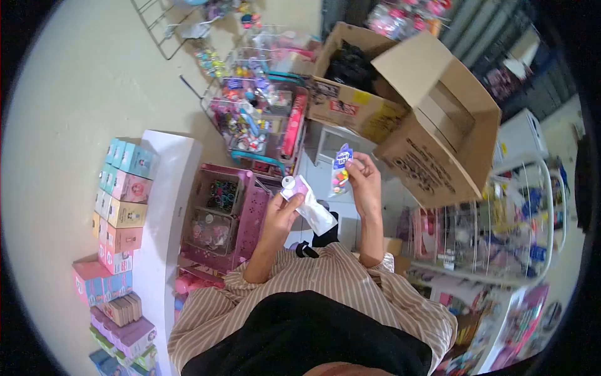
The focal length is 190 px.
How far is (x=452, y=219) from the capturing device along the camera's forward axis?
2.041ft

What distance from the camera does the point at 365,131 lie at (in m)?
0.70

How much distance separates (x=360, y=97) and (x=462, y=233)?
73.2cm

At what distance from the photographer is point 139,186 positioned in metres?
0.26

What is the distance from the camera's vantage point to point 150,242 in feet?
0.91

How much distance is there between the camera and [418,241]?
88.3 cm

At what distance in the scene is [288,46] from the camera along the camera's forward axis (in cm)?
84.6

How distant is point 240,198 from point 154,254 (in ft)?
0.90

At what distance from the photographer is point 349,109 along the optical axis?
1.959 feet

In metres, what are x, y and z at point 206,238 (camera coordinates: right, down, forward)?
(-0.236, 0.142, 0.452)

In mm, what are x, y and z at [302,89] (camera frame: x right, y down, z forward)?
(31, -434, 819)

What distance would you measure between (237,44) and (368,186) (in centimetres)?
65.3

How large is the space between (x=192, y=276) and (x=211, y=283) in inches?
2.66

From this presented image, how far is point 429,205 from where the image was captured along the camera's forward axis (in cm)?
59.4

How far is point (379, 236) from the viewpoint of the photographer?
1.105ft

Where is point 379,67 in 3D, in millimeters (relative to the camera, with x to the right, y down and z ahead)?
(214, -298, 394)
